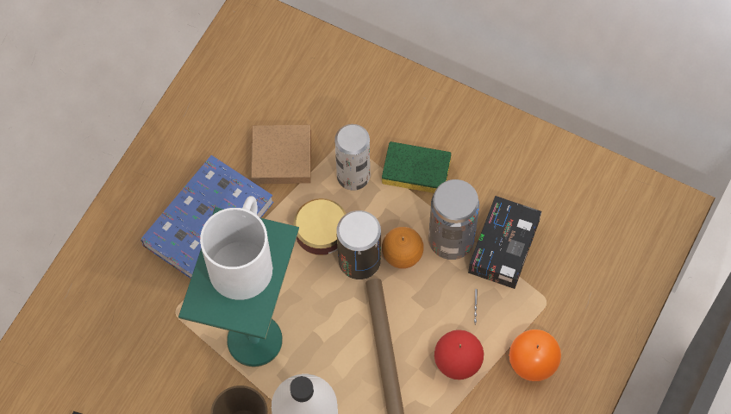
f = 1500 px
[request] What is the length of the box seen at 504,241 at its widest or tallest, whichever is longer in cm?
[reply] roughly 13 cm
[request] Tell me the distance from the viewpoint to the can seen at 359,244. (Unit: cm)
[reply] roughly 222 cm
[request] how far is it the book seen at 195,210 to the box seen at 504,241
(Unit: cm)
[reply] roughly 48 cm
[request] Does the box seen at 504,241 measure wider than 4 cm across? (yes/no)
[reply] yes
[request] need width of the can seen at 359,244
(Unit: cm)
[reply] roughly 6 cm
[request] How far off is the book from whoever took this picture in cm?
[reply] roughly 235 cm
